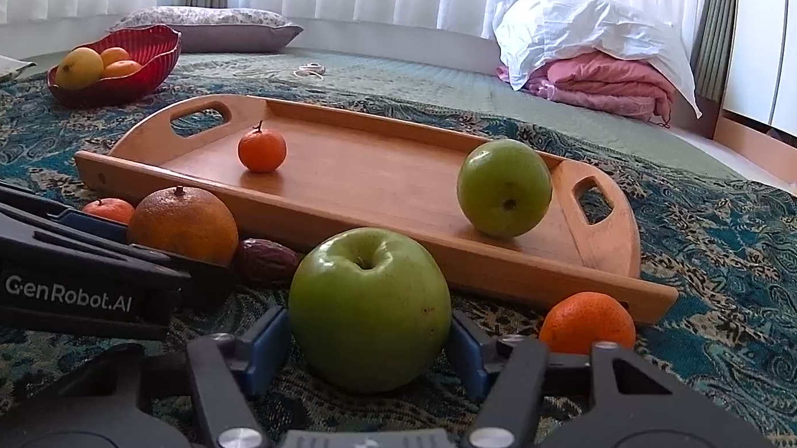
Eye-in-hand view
- In this photo, with respect to the wooden tray seen at x=351, y=168, does the grey pillow seen at x=207, y=30 appear left or right?
Options: left | right
- left
- Which way in the image, up or down, should the robot move the grey pillow seen at x=207, y=30 to put it at the wooden tray seen at x=351, y=168?
Options: down | up
- down
- Is the green apple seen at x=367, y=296 too wide relative to a 9 centimetres gripper opening?
Options: No | Yes
- No
- Is the wooden tray seen at x=351, y=168 to the right of the red bowl seen at x=149, y=45 or to the left of it, in the image?
Options: right | left
- right
